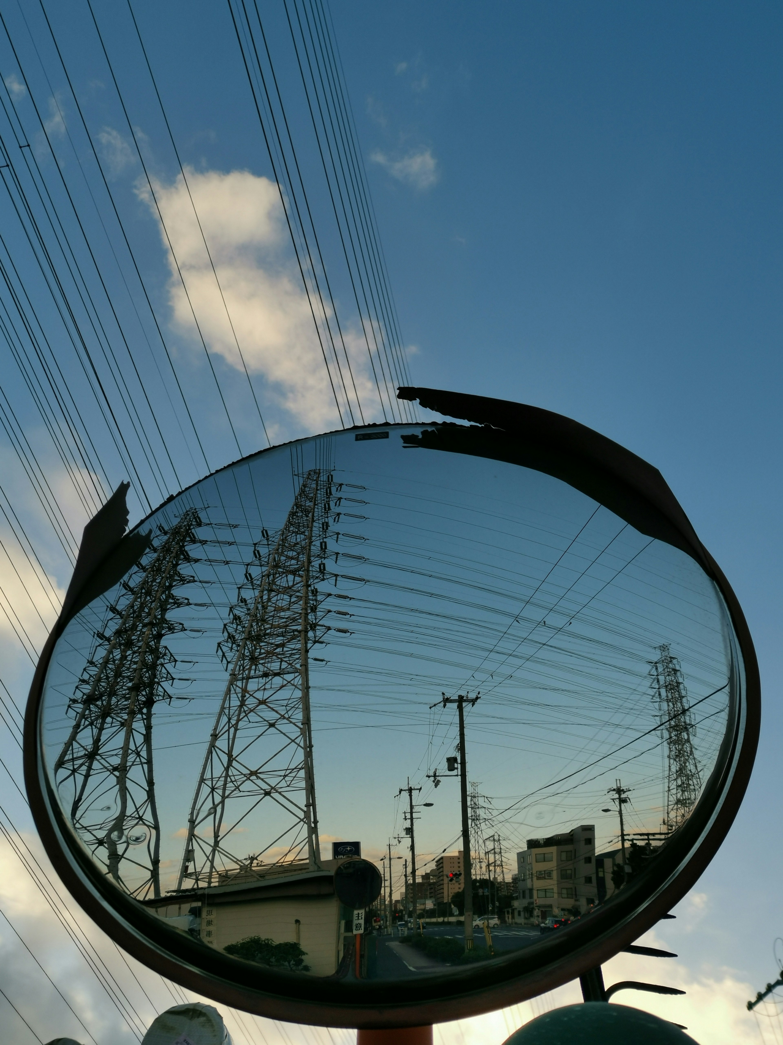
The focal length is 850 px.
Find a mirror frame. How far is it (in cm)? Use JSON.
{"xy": [457, 983], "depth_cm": 95.8}
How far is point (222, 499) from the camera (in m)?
1.214
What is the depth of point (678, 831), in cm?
98.3
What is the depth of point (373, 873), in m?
0.945
